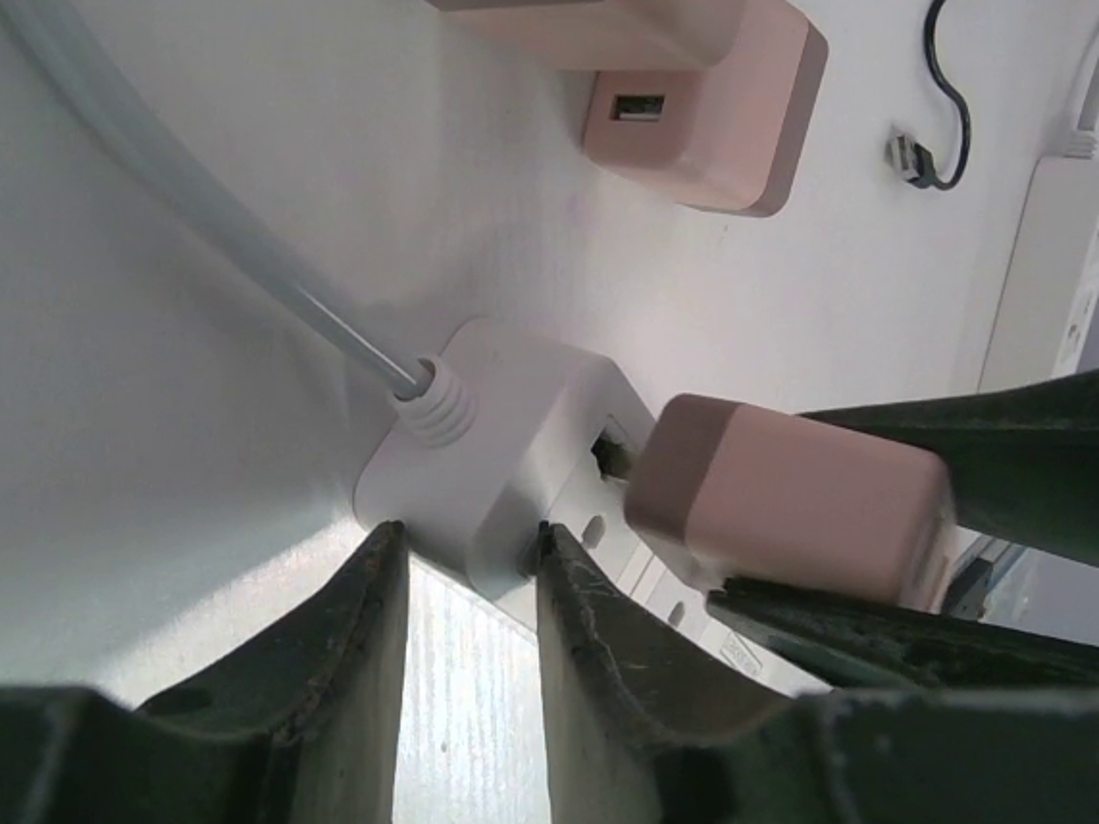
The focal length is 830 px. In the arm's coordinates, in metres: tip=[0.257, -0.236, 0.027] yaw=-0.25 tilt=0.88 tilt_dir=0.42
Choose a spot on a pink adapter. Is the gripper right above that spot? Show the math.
Pink adapter: at (693, 129)
Spot straight below the gripper: (470, 539)
Error right in the picture ≈ 0.054 m
Error up in the picture ≈ 0.068 m
Picture right, in the arm's axes = (cos(yaw), sin(yaw)) = (cos(-0.25), sin(-0.25)) = (0.969, -0.247)
Picture up, in the arm's axes = (-sin(yaw), cos(yaw)) = (0.247, 0.969)
Move = error right · picture right + error up · picture up = 0.054 · (0.969, -0.247) + 0.068 · (0.247, 0.969) = (0.069, 0.053) m
Goal = tip + move = (0.257, -0.236) + (0.069, 0.053) = (0.326, -0.183) m
Distance to move = √(0.069² + 0.053²) = 0.087 m
Lined up (within 0.02 m)? 0.087 ≥ 0.02, so no
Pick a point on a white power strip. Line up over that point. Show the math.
White power strip: at (1078, 187)
Spot straight below the gripper: (470, 539)
Error right in the picture ≈ 0.390 m
Error up in the picture ≈ 0.037 m
Picture right, in the arm's axes = (cos(yaw), sin(yaw)) = (cos(-0.25), sin(-0.25)) = (0.969, -0.247)
Picture up, in the arm's axes = (-sin(yaw), cos(yaw)) = (0.247, 0.969)
Move = error right · picture right + error up · picture up = 0.390 · (0.969, -0.247) + 0.037 · (0.247, 0.969) = (0.387, -0.060) m
Goal = tip + move = (0.257, -0.236) + (0.387, -0.060) = (0.644, -0.296) m
Distance to move = √(0.387² + (-0.060)²) = 0.392 m
Already lined up (within 0.02 m)? 0.392 ≥ 0.02, so no
